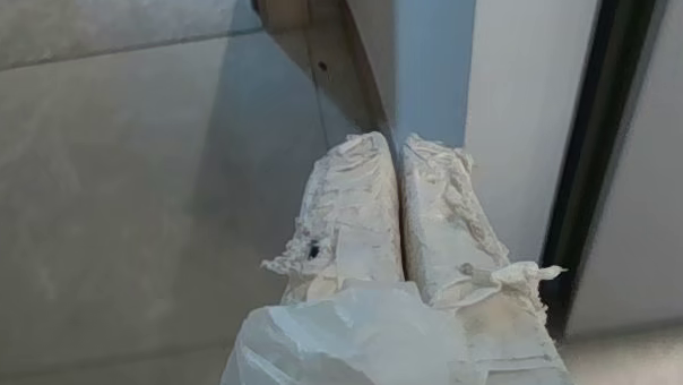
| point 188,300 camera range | 92.0 cm |
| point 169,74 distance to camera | 123.1 cm |
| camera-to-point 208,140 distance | 111.7 cm |
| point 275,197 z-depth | 102.9 cm |
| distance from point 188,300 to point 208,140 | 29.2 cm |
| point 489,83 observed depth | 59.6 cm |
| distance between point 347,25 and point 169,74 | 31.3 cm |
